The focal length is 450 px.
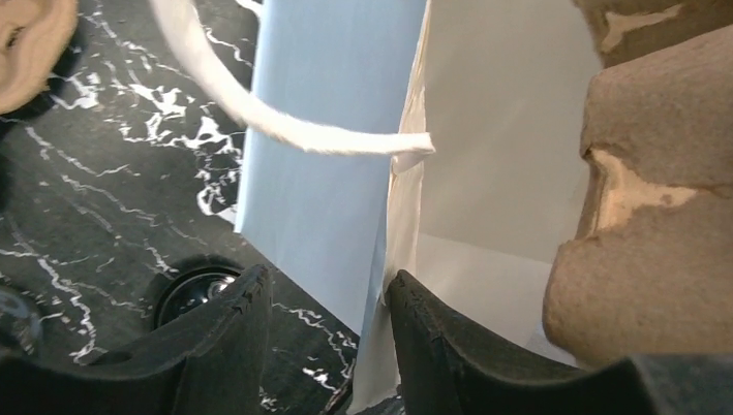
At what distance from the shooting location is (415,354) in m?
0.099

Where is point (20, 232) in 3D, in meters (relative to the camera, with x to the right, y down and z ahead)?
(-0.235, 0.017, 0.284)

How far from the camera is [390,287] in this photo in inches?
5.37

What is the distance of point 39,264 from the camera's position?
292 millimetres

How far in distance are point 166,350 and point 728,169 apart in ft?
0.316

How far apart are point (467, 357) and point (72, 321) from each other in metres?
0.333

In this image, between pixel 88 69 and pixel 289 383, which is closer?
pixel 88 69

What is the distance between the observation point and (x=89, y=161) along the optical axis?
11.73 inches

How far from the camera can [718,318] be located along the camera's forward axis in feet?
0.226

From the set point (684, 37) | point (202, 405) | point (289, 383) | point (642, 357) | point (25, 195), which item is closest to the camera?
point (642, 357)

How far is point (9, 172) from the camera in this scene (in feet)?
0.911

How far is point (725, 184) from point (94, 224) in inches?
13.43

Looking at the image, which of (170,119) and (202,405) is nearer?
(202,405)

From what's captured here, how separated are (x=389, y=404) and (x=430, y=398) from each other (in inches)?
15.55

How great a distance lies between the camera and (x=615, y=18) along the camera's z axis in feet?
0.434

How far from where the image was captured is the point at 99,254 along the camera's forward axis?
30.9cm

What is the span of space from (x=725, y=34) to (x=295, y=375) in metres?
0.381

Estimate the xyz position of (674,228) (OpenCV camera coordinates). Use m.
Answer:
(0.052, 0.004, 0.079)

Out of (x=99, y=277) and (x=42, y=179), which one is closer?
(x=42, y=179)

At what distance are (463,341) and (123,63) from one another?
312 mm

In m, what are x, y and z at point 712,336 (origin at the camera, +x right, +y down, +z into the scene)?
(0.052, 0.019, 0.069)

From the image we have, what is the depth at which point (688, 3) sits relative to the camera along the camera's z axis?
4.67 inches

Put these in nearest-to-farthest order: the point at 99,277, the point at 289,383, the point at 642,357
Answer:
the point at 642,357 < the point at 99,277 < the point at 289,383
